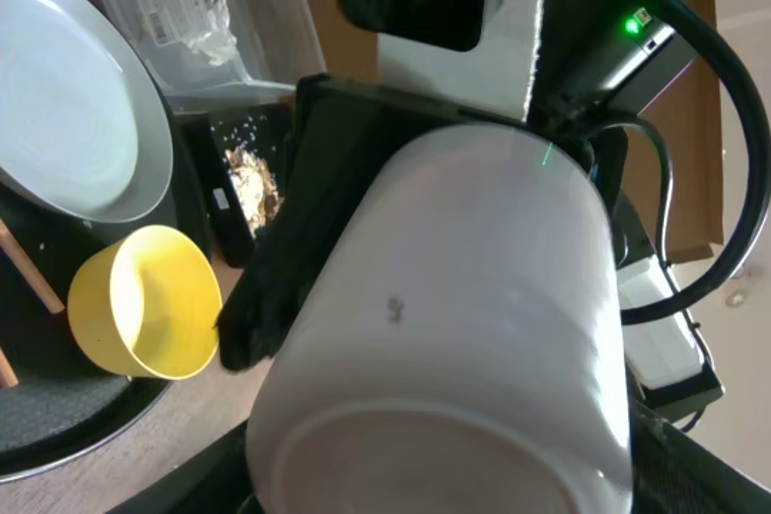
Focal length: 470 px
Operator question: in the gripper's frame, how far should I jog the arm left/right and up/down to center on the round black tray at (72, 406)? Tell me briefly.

Go 10.1 inches left and 6.0 inches down.

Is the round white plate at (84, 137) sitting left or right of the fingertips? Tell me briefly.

Left for the round white plate at (84, 137).

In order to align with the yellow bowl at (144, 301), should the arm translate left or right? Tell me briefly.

I'd say left.

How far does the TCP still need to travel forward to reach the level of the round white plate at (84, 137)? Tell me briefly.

I'd say 11.6 inches.

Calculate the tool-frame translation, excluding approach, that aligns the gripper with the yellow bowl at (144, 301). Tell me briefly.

Shift 10.2 inches left and 5.1 inches down.

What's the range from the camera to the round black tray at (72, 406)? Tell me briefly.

12.1 inches from the camera.

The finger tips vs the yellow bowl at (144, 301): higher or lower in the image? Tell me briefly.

In the image, the finger tips appear lower than the yellow bowl at (144, 301).

